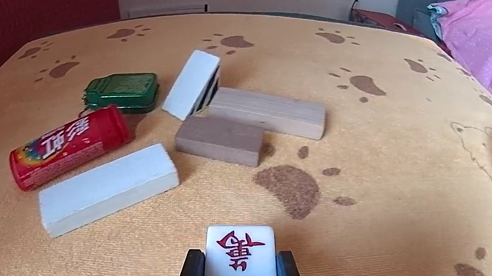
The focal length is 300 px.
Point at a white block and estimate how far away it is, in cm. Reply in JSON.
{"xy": [129, 180], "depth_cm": 17.3}
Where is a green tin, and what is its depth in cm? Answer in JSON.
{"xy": [132, 91], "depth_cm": 23.2}
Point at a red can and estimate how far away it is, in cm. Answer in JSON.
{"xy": [96, 134], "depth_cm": 19.0}
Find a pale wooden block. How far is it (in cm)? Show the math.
Pixel: (276, 113)
Edges: (211, 100), (324, 123)
Span in the image = √((324 - 211)² + (123 - 100)²) = 115 px
True span ≈ 8.8 cm
Depth = focal length · true span / span in the image = 300 · 8.8 / 115 = 23.0 cm
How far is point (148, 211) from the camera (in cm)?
17.6
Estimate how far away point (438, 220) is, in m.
0.18
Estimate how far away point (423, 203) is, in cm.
18.7
